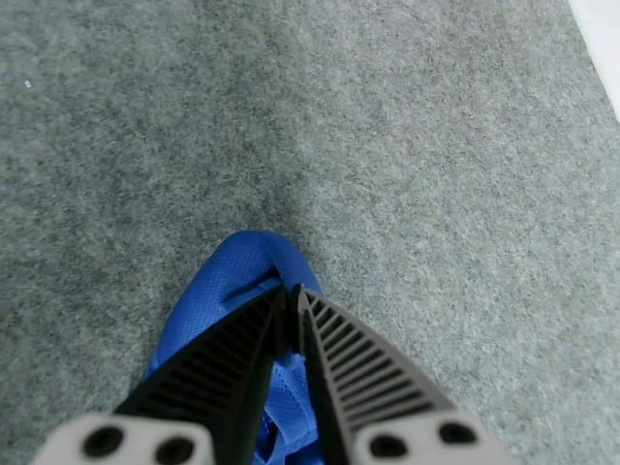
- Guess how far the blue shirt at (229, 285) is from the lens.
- 17.5 centimetres
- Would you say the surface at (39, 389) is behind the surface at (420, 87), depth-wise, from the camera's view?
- No
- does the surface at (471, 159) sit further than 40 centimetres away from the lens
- No
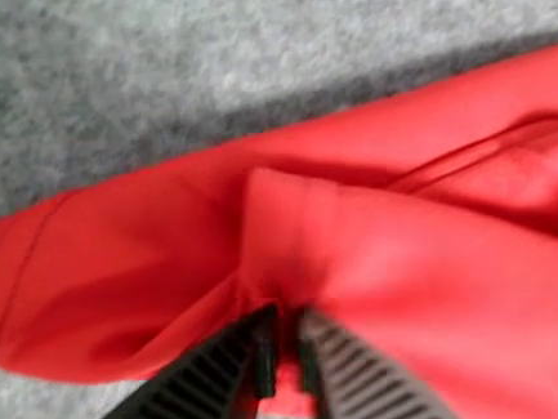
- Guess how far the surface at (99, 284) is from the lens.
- 12.5 centimetres
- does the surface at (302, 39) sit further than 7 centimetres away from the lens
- Yes
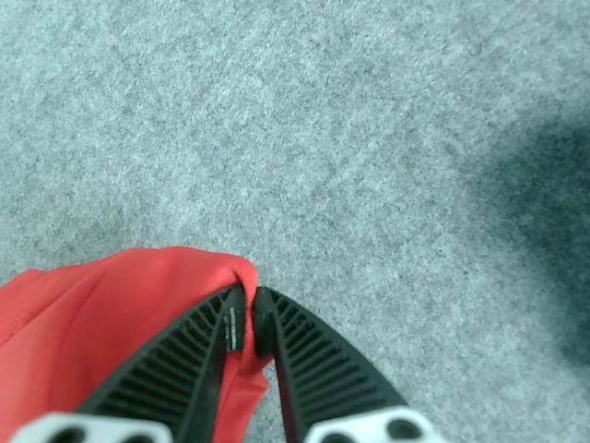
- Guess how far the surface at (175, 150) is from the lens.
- 19.7 centimetres
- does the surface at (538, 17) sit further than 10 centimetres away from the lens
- Yes
